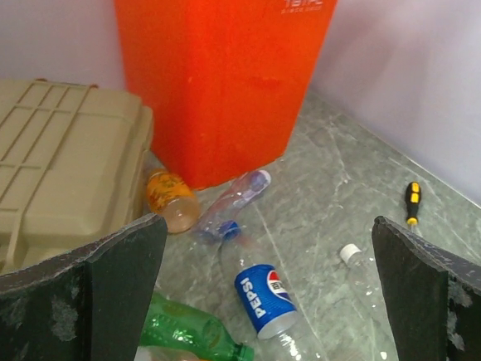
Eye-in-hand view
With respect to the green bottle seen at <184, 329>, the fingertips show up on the right side of the frame.
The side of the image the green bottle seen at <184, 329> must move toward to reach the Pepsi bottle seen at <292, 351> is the right.
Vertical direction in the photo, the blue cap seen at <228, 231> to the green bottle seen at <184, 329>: down.
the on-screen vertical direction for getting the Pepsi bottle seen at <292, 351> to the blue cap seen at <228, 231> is up
